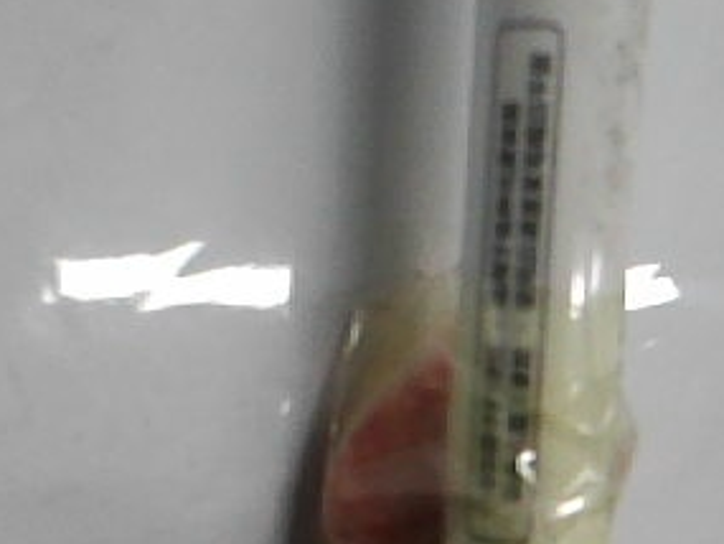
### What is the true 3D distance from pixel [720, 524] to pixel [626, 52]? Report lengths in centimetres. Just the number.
6.9

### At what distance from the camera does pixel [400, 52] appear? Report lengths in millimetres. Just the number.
126

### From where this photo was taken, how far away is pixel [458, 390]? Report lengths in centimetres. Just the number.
10.9

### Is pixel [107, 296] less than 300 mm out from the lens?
Yes

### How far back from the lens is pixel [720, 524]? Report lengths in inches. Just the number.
5.9

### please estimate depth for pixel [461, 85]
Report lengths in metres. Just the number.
0.129

